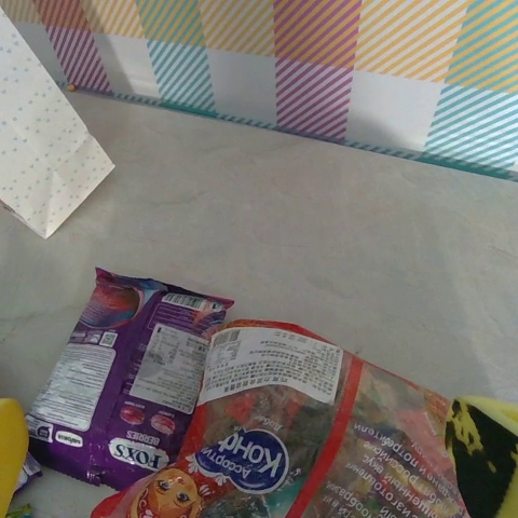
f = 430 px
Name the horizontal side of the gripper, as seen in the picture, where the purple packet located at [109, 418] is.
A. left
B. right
A. left

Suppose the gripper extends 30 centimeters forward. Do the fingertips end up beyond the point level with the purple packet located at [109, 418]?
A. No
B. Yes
B. Yes

